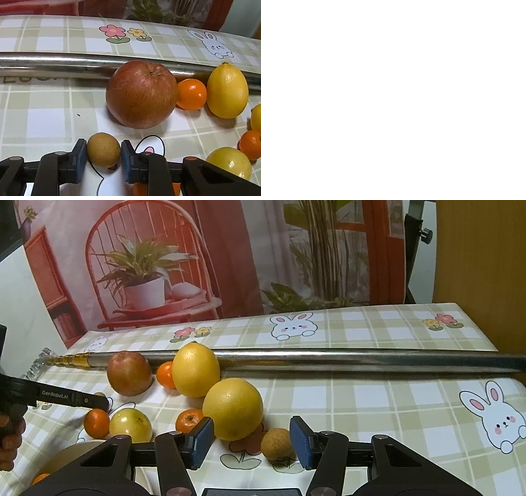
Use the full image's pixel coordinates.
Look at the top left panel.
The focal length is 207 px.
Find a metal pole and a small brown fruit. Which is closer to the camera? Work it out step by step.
Metal pole: pixel (51, 66), depth ≈ 19.4 cm
Small brown fruit: pixel (103, 149), depth ≈ 13.7 cm
Depths: 13.7 < 19.4
Closer to the camera: small brown fruit
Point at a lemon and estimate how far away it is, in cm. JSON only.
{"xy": [227, 93], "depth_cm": 18.3}
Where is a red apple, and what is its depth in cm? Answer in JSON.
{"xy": [141, 93], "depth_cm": 15.4}
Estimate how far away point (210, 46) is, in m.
0.321
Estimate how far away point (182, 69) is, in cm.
21.4
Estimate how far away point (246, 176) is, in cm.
13.0
